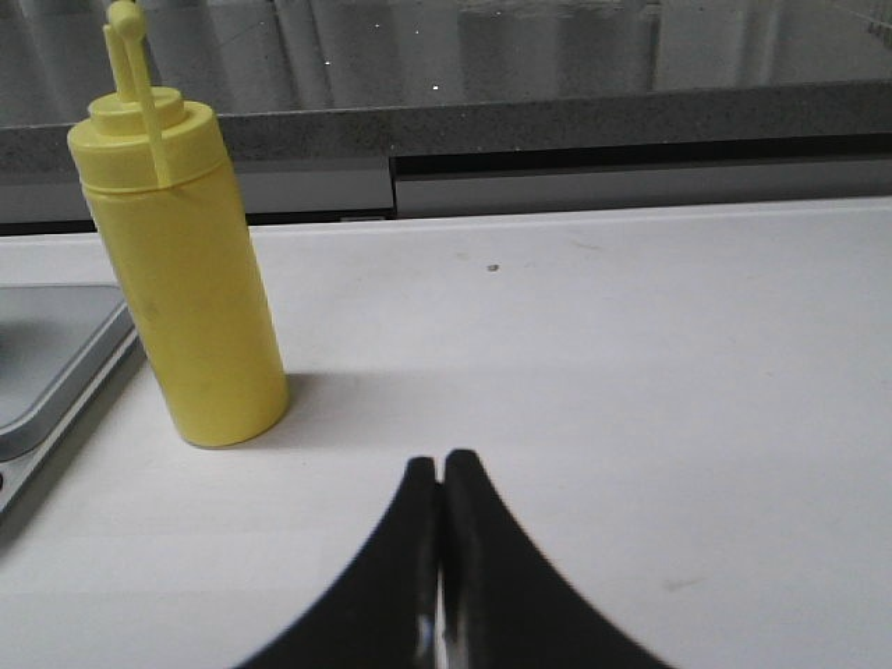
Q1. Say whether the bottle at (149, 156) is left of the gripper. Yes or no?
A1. yes

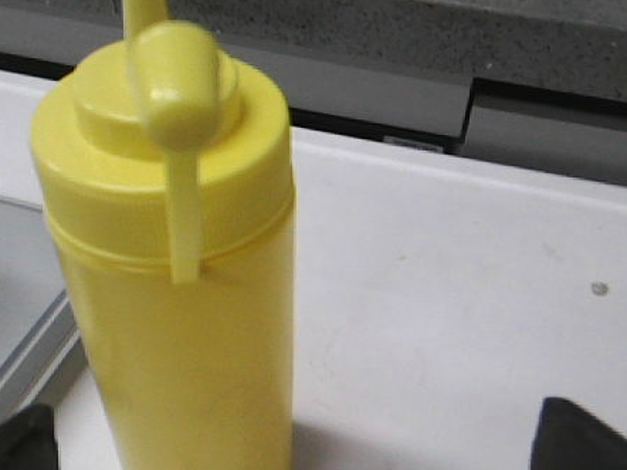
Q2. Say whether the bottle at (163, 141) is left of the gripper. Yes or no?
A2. yes

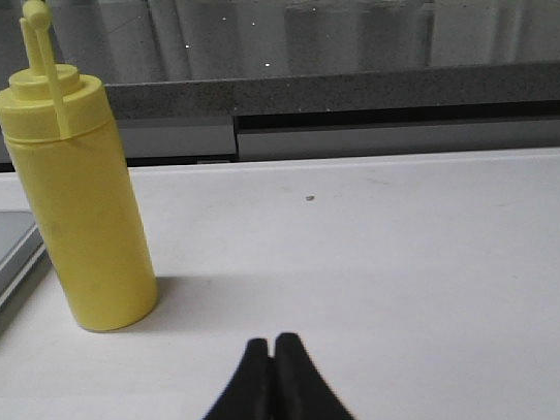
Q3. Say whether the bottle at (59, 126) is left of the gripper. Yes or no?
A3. yes

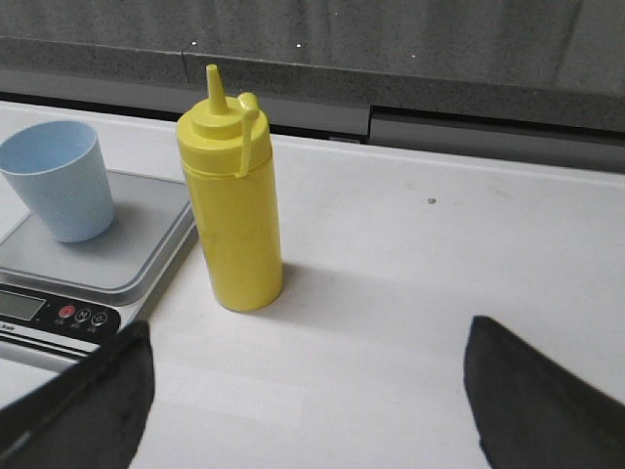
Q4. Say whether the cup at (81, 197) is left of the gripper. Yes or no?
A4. yes

